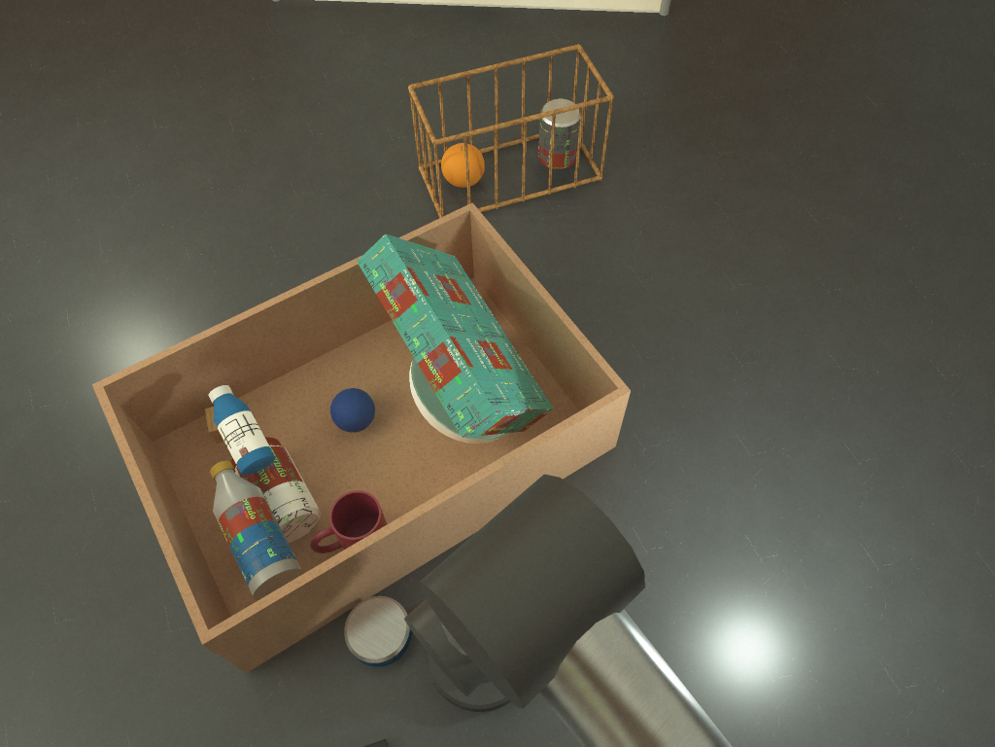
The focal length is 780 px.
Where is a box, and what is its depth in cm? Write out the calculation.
Position in the image: (454, 338)
Opposite edges: (386, 234), (513, 432)
Apparent span = √((513 − 386)² + (432 − 234)²) = 235 px
Real span ≈ 31.5 cm
Distance = focal length × real span / apparent span = 780 × 31.5 / 235 = 104.6 cm
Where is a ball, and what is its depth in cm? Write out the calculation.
Position in the image: (352, 409)
Opposite edges: (330, 410), (374, 410)
Apparent span = 374 − 330 = 44 px
Real span ≈ 6.4 cm
Distance = focal length × real span / apparent span = 780 × 6.4 / 44 = 113.5 cm
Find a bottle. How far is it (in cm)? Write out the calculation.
Position in the image: (240, 432)
Opposite edges: (217, 387), (260, 469)
Apparent span = √((260 − 217)² + (469 − 387)²) = 93 px
Real span ≈ 13.0 cm
Distance = focal length × real span / apparent span = 780 × 13.0 / 93 = 109.0 cm
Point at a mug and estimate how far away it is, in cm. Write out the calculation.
Position in the image: (351, 520)
Opposite edges: (310, 541), (377, 502)
Apparent span = √((377 − 310)² + (541 − 502)²) = 78 px
Real span ≈ 10.2 cm
Distance = focal length × real span / apparent span = 780 × 10.2 / 78 = 102.0 cm
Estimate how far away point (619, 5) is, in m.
1.724
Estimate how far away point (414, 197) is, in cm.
144.0
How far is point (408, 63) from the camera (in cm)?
163.8
